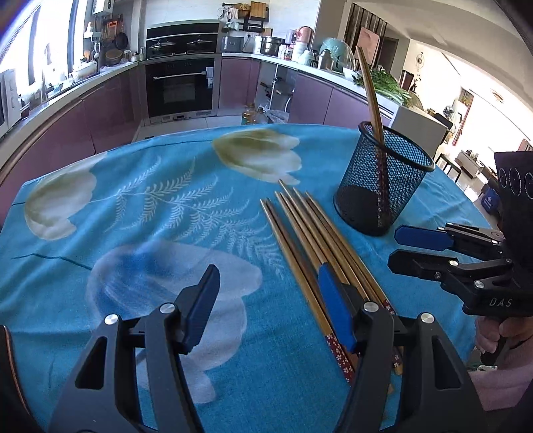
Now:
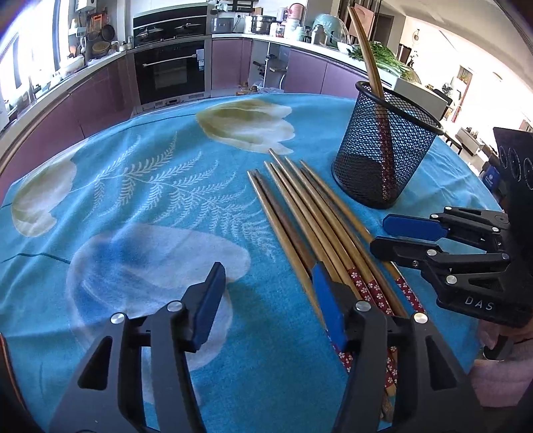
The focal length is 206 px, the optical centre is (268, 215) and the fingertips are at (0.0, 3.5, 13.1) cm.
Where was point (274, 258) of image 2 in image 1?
[282, 276]
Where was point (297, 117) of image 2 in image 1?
[304, 148]
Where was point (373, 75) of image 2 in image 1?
[374, 115]
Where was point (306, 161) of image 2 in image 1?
[311, 192]
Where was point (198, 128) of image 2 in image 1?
[214, 154]
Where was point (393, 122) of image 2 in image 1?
[390, 159]
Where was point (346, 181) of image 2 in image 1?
[346, 210]
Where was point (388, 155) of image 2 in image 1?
[385, 188]
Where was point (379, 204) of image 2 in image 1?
[374, 231]
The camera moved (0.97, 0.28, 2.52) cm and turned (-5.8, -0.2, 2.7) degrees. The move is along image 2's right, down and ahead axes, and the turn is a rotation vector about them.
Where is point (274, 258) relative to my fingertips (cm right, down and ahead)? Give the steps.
Same point in image 1: (282, 276)
Lens distortion: small
With the camera's turn undone = (282, 276) rotated by (5.8, 0.2, -2.7) degrees = (285, 253)
Parallax in x = 285 - 274 = 11 px
Pixels from centre = 285 - 268 = 17 px
Depth = (focal length * move right - pixels from centre * move ahead) / parallax = (206 * 0.97 - 17 * 2.52) / 11 = (199.82 - 42.84) / 11 = 156.98 / 11 = 14.3 cm
Right of the camera = (x - centre x) * depth / focal length = (274 - 268) * 14.3 / 206 = 0.4 cm
Down from the camera = (y - centre y) * depth / focal length = (258 - 215) * 14.3 / 206 = 3.0 cm
From the fingertips = (right, down, depth) - fingertips = (0.4, 3.0, 14.3) - (0.0, 3.5, 13.1) = (0.4, -0.5, 1.2) cm
Between the fingers? maybe
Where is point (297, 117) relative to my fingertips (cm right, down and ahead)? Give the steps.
Same point in image 1: (304, 148)
Lens distortion: small
With the camera's turn undone = (304, 148) rotated by (5.8, 0.2, -2.7) degrees = (302, 122)
Parallax in x = 302 - 297 = 5 px, too small to triangulate
Estimated depth ~ 25.9 cm
Right of the camera ~ 4.1 cm
Down from the camera ~ -13.5 cm
From the fingertips = (right, down, depth) - fingertips = (4.1, -13.5, 25.9) - (0.0, 3.5, 13.1) = (4.1, -17.0, 12.8) cm
Between the fingers? no
